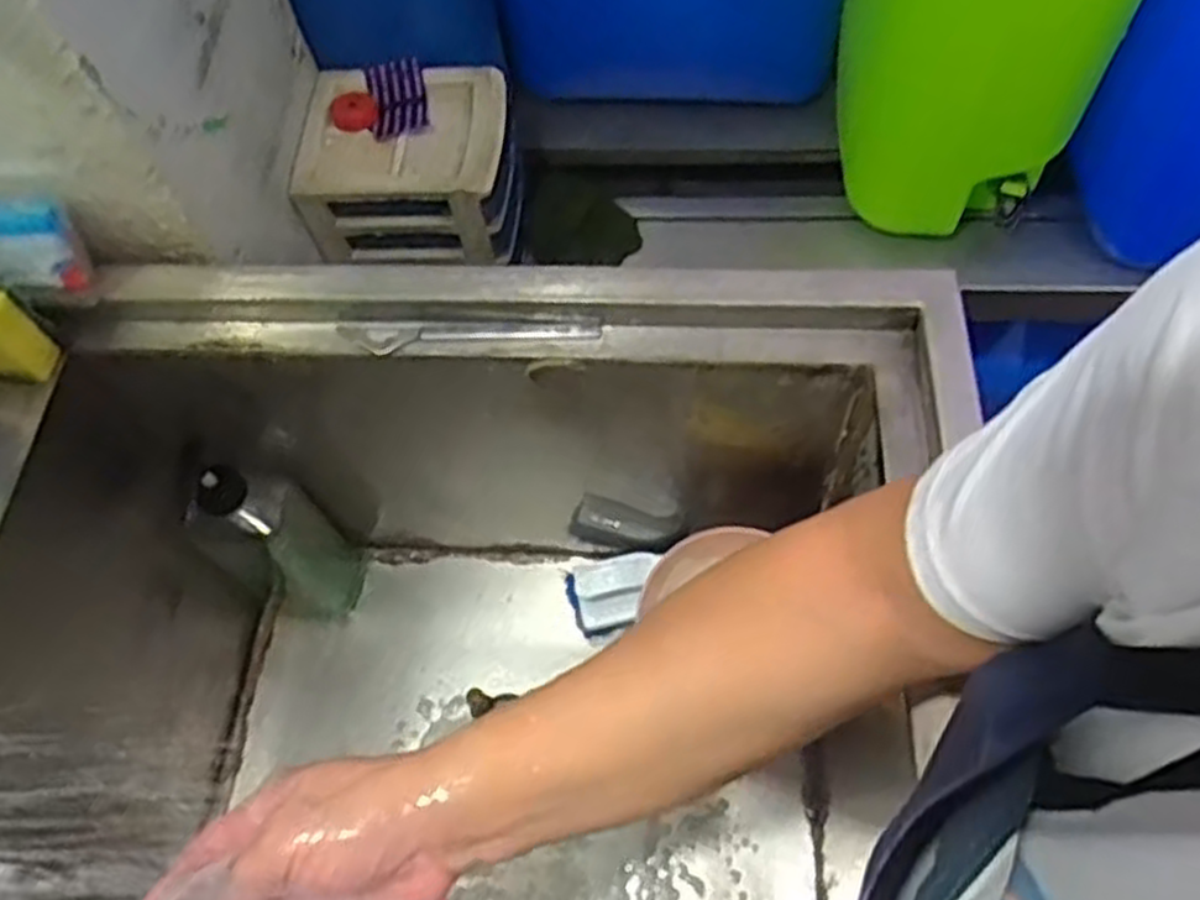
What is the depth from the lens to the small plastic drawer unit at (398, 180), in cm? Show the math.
Edge pixels: (292, 166), (517, 165)
Real span across the view ≈ 19.4 cm
Span in pixels = √((517 − 292)² + (166 − 165)²) = 225 px
Focal length ≈ 950 px
Distance = focal length × real span ÷ span in pixels = 950 × 19.4 ÷ 225 = 81.9 cm
